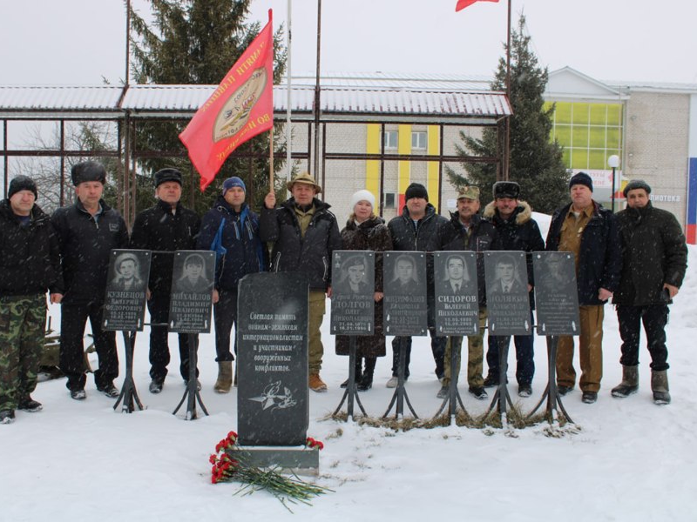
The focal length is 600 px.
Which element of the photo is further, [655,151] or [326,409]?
[655,151]

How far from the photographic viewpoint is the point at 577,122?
3383cm

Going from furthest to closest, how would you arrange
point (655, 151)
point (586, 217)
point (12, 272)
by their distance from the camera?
point (655, 151) > point (586, 217) > point (12, 272)

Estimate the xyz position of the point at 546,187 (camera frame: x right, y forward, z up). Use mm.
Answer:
(6674, 20314, 2482)

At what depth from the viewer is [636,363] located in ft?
18.5

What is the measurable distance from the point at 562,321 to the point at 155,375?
372 cm

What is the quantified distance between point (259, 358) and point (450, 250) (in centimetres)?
228

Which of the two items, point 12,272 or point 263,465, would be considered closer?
point 263,465

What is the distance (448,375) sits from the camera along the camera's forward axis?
5.61 metres

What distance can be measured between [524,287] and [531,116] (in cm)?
1699

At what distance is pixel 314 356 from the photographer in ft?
19.0

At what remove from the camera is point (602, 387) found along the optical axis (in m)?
5.91

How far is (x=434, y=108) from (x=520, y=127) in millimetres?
13976

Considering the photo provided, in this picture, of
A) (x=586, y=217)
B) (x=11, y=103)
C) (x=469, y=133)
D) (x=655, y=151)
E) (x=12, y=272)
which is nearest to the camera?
(x=12, y=272)

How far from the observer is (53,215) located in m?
5.23

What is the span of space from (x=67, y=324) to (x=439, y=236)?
3470 mm

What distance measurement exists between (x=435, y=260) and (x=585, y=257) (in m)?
1.45

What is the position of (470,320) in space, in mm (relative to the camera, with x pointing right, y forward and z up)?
(1019, 5005, -497)

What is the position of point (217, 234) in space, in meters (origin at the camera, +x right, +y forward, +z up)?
(-1.21, 5.45, 0.24)

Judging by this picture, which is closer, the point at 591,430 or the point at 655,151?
the point at 591,430

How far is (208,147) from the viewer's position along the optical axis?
5530 millimetres

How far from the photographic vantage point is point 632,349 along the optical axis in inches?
223

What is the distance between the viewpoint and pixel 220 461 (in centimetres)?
379
